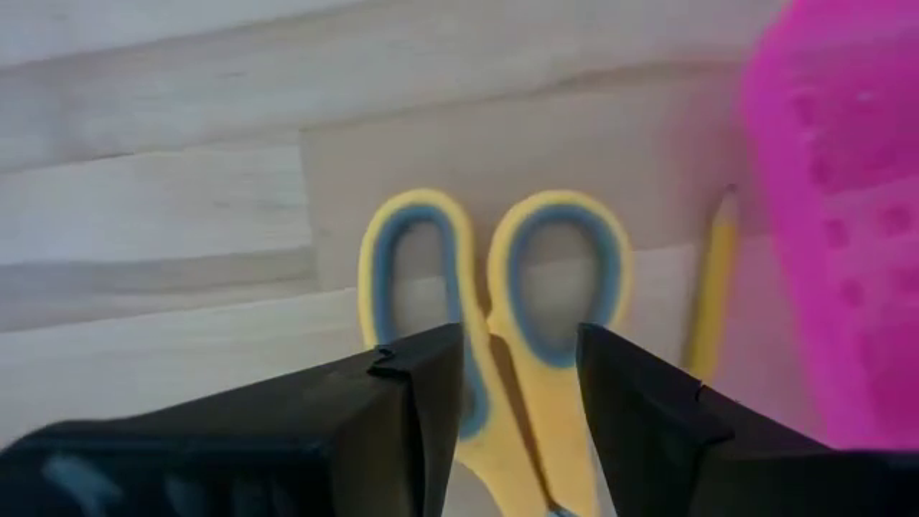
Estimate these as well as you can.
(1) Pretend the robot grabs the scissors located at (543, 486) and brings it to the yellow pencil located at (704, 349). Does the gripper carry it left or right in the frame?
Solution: Right.
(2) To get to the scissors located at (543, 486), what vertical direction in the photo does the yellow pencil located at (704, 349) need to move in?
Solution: Down.
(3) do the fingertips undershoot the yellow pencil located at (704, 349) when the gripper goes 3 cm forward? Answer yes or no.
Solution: No.
